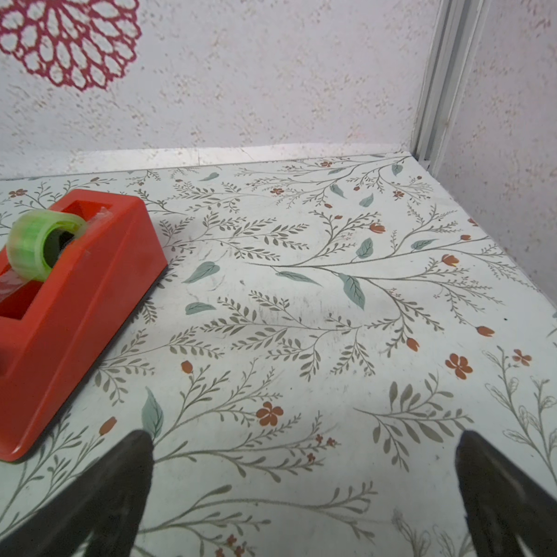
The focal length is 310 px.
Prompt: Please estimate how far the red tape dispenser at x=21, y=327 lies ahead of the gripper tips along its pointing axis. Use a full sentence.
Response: In the gripper's forward direction, the gap from the tips to the red tape dispenser at x=21, y=327 measures 7.2 cm.

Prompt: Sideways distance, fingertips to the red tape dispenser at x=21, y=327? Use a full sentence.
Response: Compared with the fingertips, the red tape dispenser at x=21, y=327 sits off to the side by 14.7 cm to the left.

